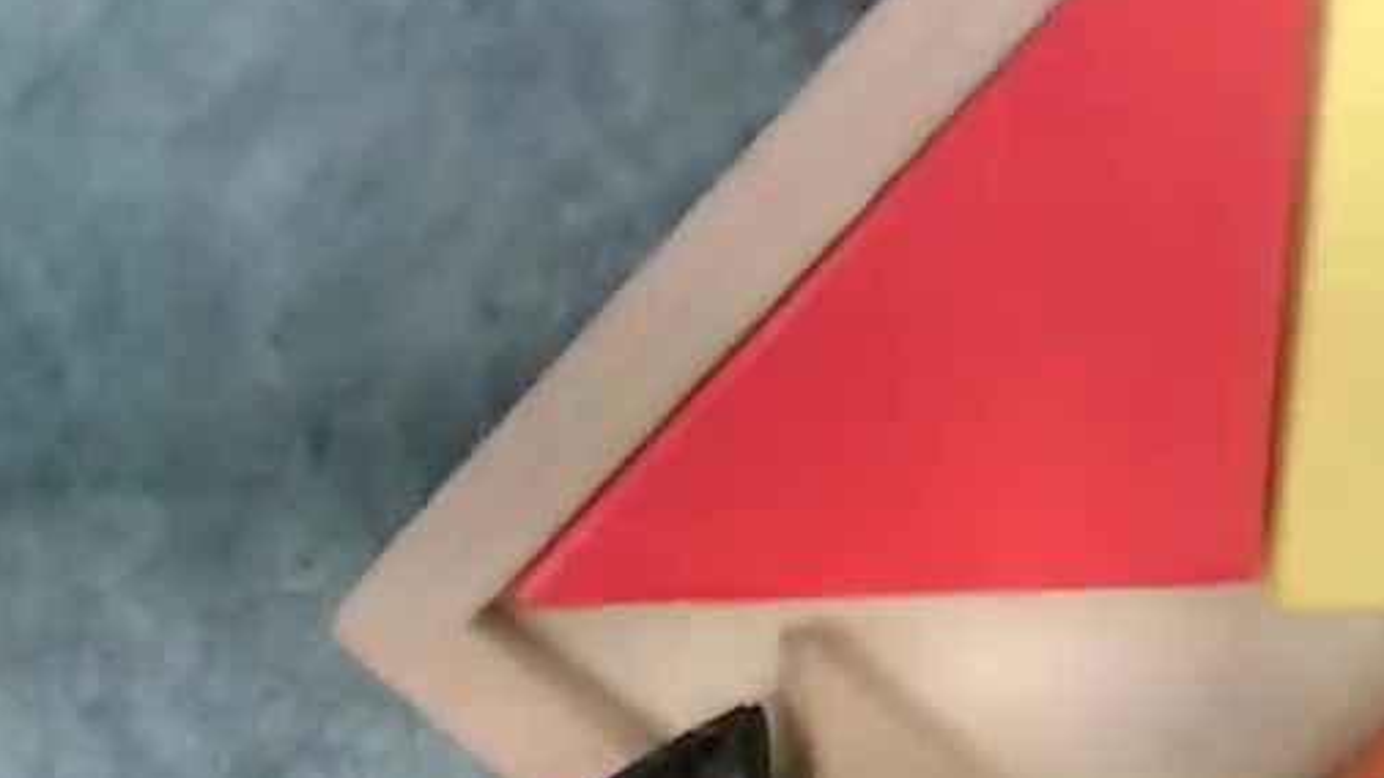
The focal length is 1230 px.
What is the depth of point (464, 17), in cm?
10.6
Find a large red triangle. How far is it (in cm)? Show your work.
Pixel: (1007, 390)
Edge pixels: (871, 202), (1256, 565)
Size in the image = √((1256 − 871)² + (565 − 202)²) = 529 px
Physical size ≈ 4.9 cm
Distance = focal length × physical size / size in the image = 1230 × 4.9 / 529 = 11.4 cm
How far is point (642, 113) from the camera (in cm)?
10.9
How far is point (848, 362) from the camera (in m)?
0.108
